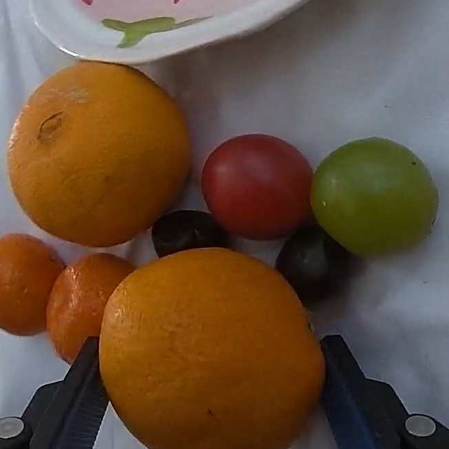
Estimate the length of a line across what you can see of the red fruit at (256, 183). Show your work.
Actual size ≈ 2.9 cm
Opposite edges: (256, 134), (256, 240)
Size in pixels = 240 - 134 = 106 px
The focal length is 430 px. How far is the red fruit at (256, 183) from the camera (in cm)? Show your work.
Depth = focal length * actual size / size in pixels = 430 * 2.9 / 106 = 11.8 cm
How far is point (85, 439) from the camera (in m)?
0.09
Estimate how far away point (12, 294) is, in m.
0.15
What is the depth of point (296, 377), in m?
0.09
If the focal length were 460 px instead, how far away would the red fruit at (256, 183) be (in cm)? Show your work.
Depth = focal length * actual size / size in pixels = 460 * 2.9 / 106 = 12.6 cm
